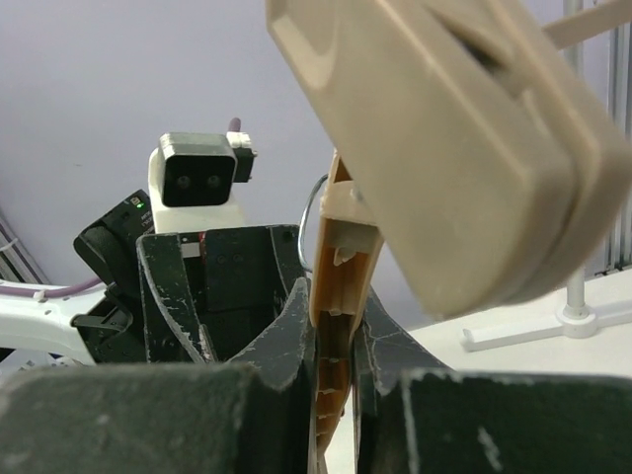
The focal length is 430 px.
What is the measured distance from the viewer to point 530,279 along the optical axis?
0.058m

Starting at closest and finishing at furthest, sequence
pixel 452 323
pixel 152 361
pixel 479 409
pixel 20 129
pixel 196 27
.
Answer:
pixel 479 409 < pixel 152 361 < pixel 196 27 < pixel 20 129 < pixel 452 323

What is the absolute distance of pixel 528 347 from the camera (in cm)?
64.9

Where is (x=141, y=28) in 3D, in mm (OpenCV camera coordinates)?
(-237, -286, 597)

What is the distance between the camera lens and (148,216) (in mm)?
320

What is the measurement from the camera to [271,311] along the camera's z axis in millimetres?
272

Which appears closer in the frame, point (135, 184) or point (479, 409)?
point (479, 409)

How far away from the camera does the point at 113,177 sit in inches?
27.14

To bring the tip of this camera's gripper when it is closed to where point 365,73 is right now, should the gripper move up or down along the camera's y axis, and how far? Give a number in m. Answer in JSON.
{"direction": "up", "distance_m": 0.044}

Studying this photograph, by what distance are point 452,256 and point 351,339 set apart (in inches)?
1.43

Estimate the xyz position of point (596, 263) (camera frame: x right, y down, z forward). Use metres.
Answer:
(0.543, 0.051, 0.787)

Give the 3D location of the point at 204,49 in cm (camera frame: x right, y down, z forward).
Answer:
(-15.6, -26.4, 61.2)

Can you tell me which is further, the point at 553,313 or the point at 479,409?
the point at 553,313

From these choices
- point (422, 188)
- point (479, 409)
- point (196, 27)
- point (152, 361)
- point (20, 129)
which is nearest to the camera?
point (479, 409)

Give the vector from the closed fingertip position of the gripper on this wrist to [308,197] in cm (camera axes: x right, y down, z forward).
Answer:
(-1.8, -8.3, 56.1)

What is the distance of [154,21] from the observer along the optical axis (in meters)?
0.594

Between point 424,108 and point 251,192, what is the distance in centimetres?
66.3

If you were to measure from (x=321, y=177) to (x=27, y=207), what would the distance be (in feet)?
1.550

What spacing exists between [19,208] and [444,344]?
0.729 m

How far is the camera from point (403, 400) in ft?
0.106

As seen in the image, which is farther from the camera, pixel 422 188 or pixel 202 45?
pixel 202 45

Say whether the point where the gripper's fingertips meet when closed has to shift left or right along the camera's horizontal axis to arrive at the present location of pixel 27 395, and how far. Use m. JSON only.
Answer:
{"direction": "left", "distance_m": 0.031}

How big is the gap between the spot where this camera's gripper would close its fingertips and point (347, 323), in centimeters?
4.5

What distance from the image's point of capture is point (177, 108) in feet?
2.119

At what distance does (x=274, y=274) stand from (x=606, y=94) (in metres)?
0.672

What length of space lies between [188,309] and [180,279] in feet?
0.059

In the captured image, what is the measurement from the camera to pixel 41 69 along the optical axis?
0.616m
